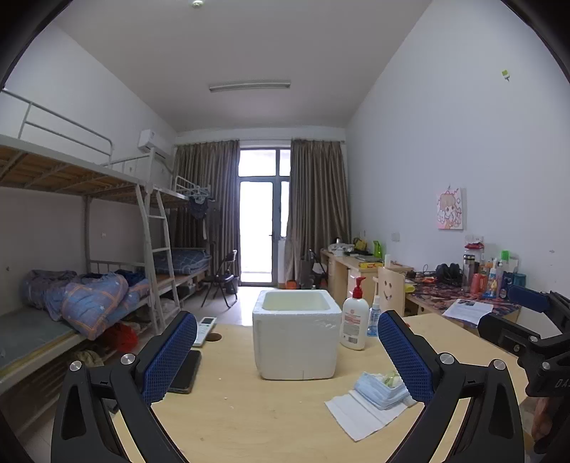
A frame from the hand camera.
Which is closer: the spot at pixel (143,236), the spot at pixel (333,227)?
spot at pixel (143,236)

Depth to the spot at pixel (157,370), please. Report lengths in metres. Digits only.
0.07

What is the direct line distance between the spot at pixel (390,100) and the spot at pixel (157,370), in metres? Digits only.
2.88

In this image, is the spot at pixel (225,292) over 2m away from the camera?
yes

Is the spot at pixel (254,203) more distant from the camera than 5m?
no

